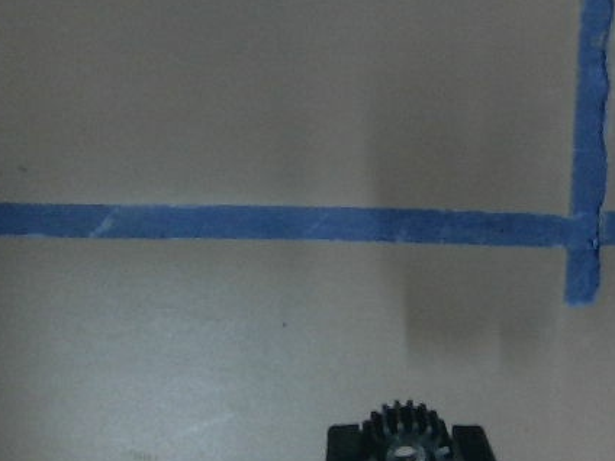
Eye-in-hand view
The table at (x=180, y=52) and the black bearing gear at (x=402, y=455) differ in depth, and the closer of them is the black bearing gear.
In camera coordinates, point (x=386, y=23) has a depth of 19 centimetres.
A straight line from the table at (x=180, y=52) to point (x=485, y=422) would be 14 centimetres long.
